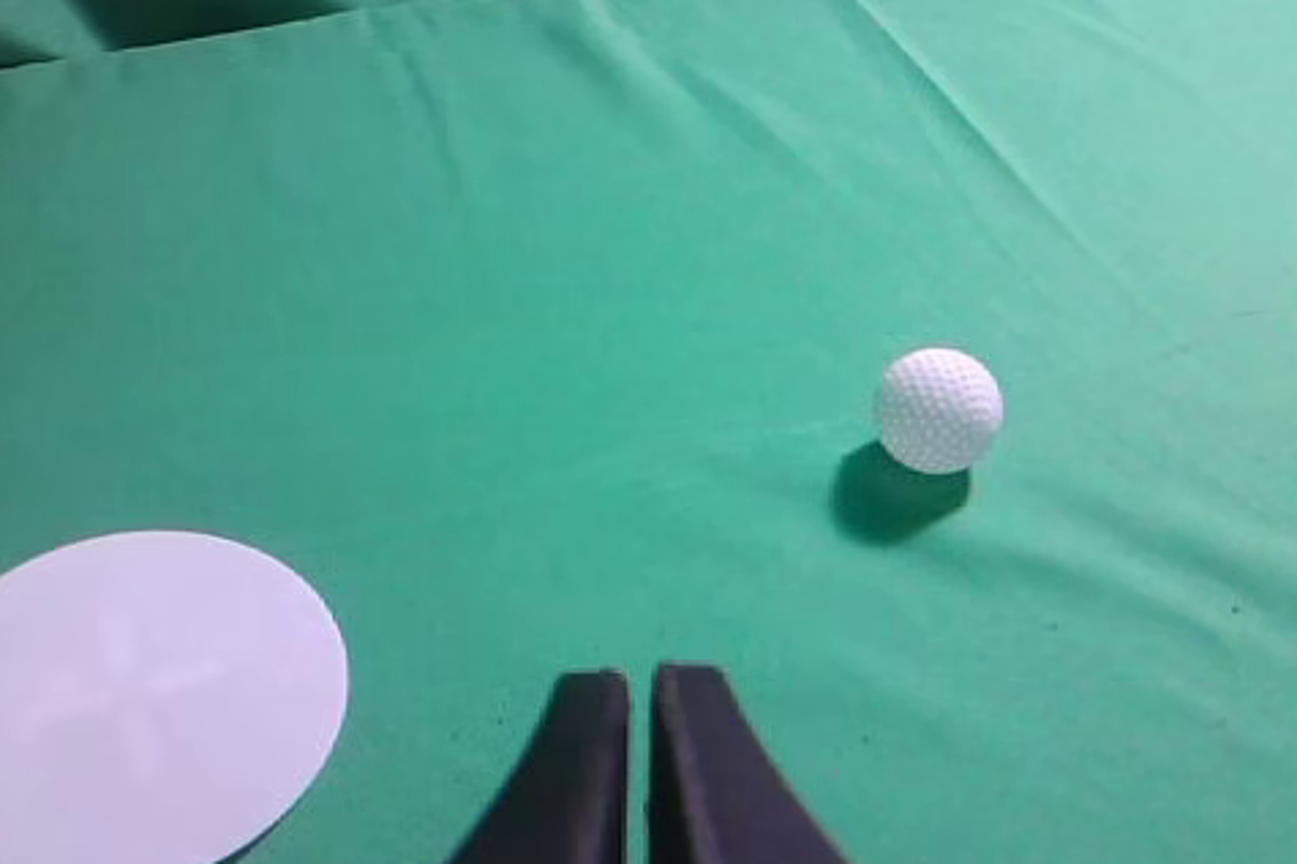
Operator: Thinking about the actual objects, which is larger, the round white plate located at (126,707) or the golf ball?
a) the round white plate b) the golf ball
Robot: a
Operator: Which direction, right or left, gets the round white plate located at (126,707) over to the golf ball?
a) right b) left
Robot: a
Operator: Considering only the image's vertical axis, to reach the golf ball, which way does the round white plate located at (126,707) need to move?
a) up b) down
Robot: a
